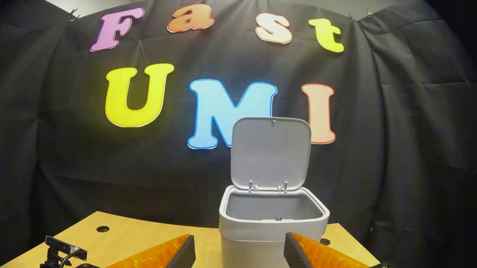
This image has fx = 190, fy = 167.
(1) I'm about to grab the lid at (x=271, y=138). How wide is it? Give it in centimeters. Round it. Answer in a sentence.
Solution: In reality, the lid at (x=271, y=138) is 20 cm wide.
